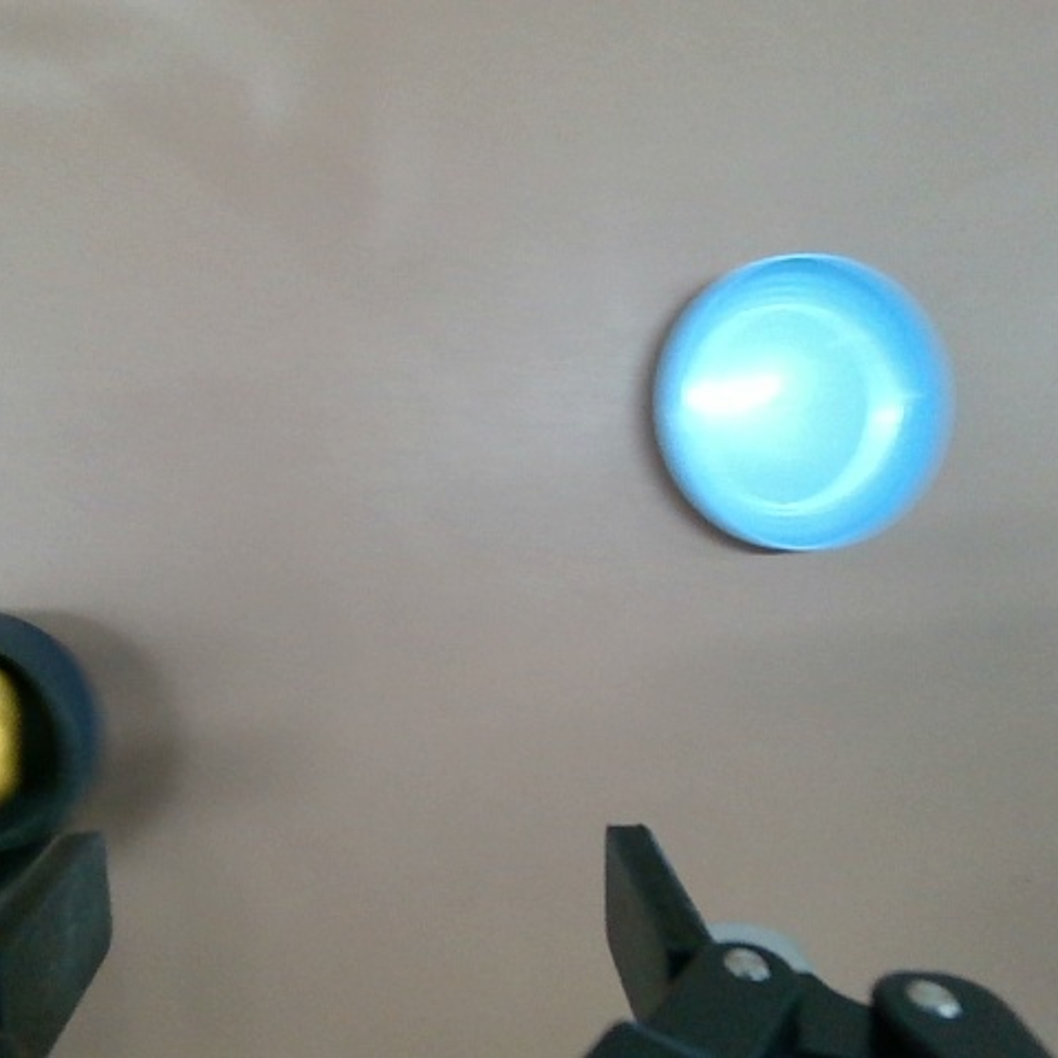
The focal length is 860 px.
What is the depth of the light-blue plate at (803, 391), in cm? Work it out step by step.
True span ≈ 20.8 cm
Edge pixels: (655, 402), (951, 402)
Span in pixels = 951 - 655 = 296 px
Distance from the camera = focal length × true span / span in pixels = 860 × 20.8 / 296 = 60.4 cm
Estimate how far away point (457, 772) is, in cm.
57.5
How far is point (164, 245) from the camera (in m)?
0.55
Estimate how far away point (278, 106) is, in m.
0.55
